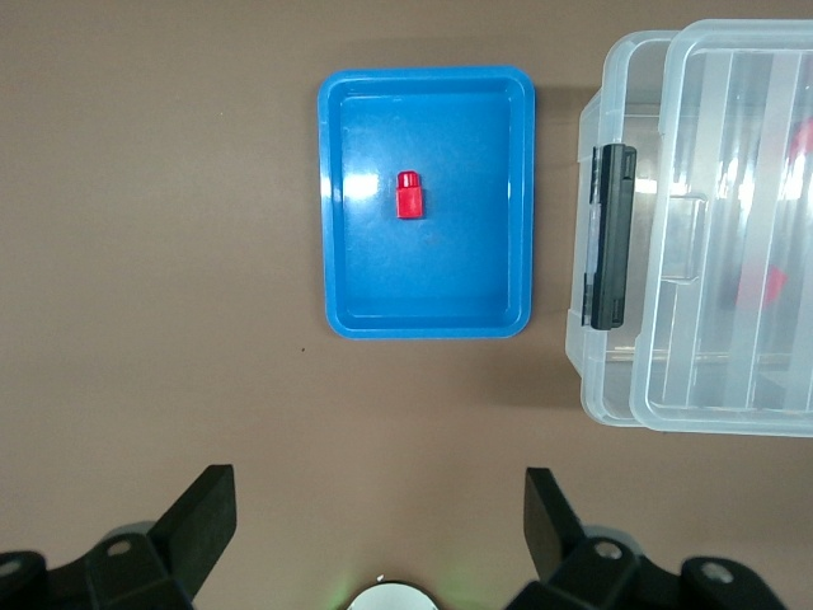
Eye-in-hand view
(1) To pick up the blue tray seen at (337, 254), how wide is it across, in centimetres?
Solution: 26.6 centimetres
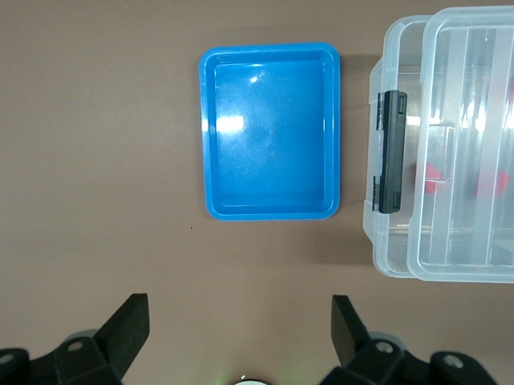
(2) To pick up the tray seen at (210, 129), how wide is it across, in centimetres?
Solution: 26.5 centimetres
